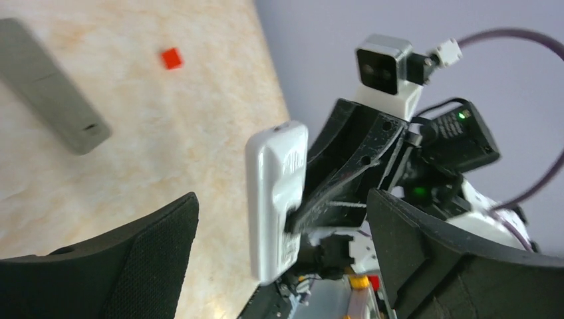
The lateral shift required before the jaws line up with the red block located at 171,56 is 174 mm to the left.
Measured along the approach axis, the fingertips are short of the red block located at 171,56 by 313 mm.
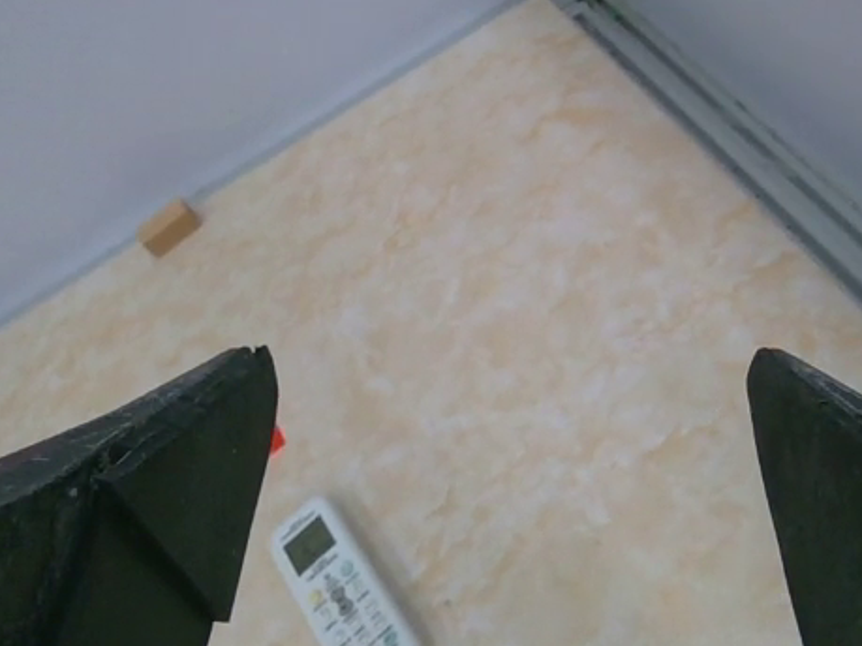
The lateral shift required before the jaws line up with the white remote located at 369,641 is 90 mm to the left.
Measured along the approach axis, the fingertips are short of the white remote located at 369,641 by 54 mm.
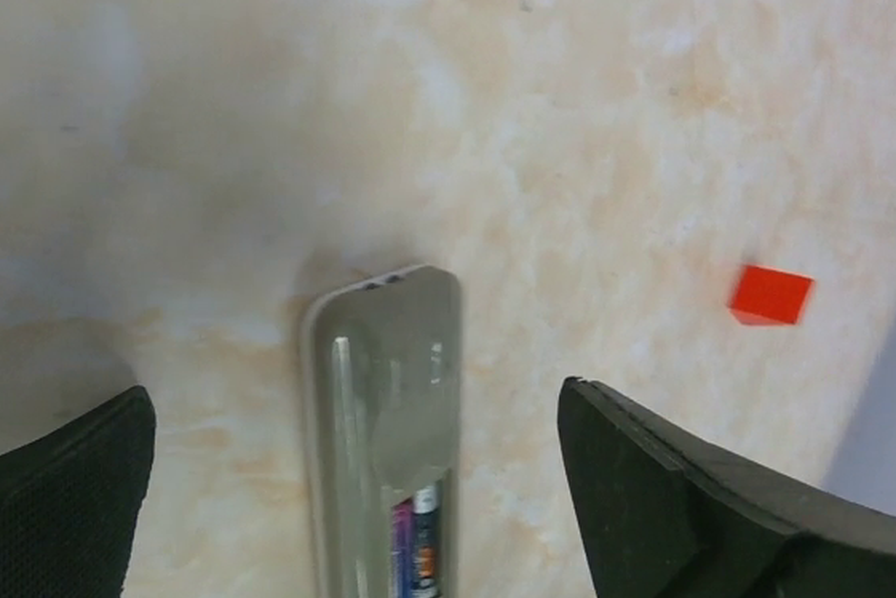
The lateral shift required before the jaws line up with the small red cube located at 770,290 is 209 mm to the right.
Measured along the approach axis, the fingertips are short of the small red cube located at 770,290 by 156 mm.
